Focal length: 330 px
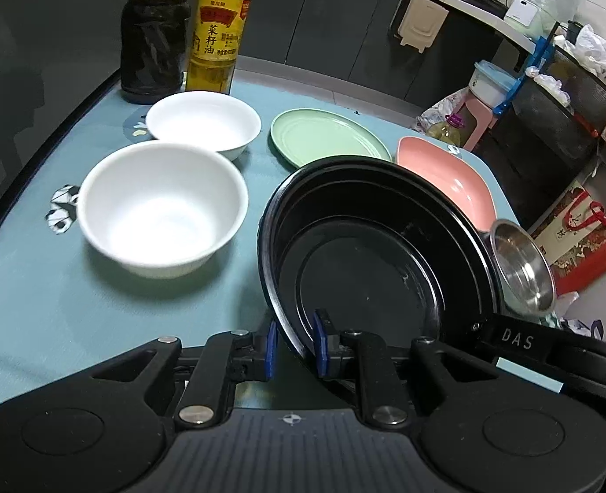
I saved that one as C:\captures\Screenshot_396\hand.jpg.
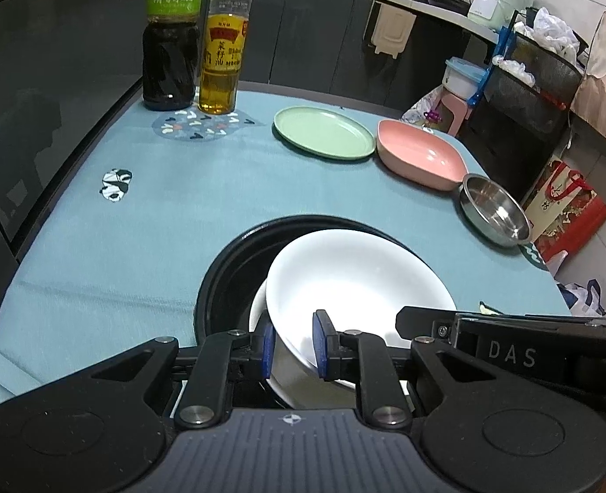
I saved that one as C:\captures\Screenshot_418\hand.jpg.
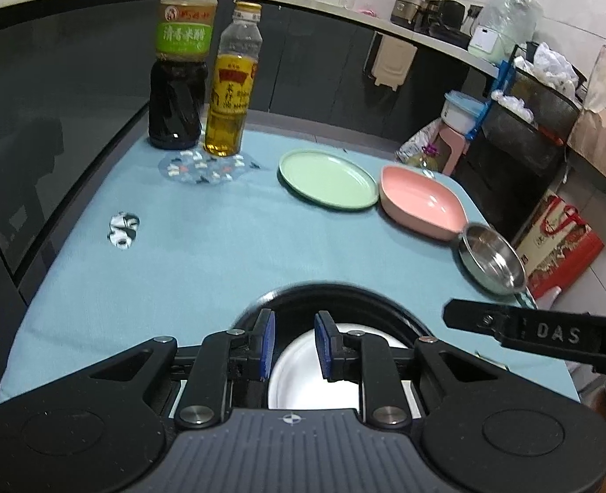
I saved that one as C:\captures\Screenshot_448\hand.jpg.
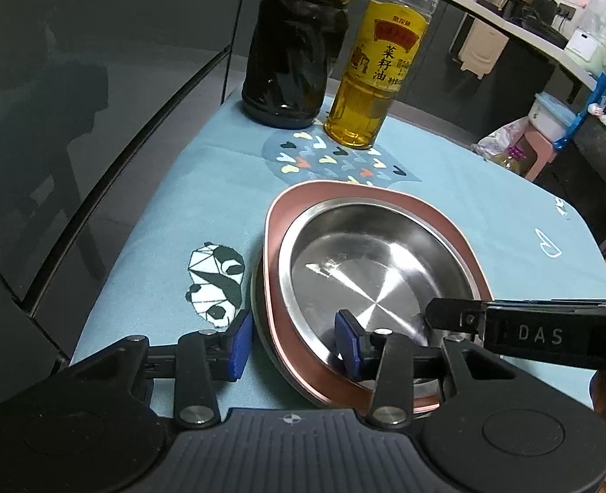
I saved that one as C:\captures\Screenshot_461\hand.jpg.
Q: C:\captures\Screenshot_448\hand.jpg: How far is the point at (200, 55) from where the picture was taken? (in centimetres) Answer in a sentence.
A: From where the picture was taken, the point at (200, 55) is about 34.6 centimetres away.
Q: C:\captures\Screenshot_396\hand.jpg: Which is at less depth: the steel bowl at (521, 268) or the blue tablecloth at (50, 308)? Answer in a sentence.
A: Out of the steel bowl at (521, 268) and the blue tablecloth at (50, 308), closest to the camera is the blue tablecloth.
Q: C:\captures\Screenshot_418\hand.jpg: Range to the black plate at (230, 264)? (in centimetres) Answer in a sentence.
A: The black plate at (230, 264) is at a depth of 19.6 centimetres.
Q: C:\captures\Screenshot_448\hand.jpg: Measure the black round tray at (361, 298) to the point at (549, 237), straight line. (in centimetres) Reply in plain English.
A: Straight-line distance, the black round tray at (361, 298) to the point at (549, 237): 104.9 centimetres.
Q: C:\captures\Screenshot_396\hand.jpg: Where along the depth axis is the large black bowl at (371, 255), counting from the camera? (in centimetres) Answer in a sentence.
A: From where the picture was taken, the large black bowl at (371, 255) is about 22.3 centimetres away.
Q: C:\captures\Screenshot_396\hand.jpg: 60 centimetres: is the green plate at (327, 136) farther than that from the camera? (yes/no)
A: no
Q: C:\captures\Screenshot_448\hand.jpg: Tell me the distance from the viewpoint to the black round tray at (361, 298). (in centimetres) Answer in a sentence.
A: The image puts the black round tray at (361, 298) at a depth of 24.4 centimetres.
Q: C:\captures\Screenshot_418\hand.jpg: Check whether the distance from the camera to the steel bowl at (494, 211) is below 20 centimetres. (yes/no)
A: no
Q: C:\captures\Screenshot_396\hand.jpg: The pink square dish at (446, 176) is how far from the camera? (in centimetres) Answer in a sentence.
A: The camera is separated from the pink square dish at (446, 176) by 39.3 centimetres.
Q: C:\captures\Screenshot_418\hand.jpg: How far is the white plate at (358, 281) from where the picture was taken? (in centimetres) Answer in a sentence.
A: The z-distance from the camera to the white plate at (358, 281) is 19.0 centimetres.
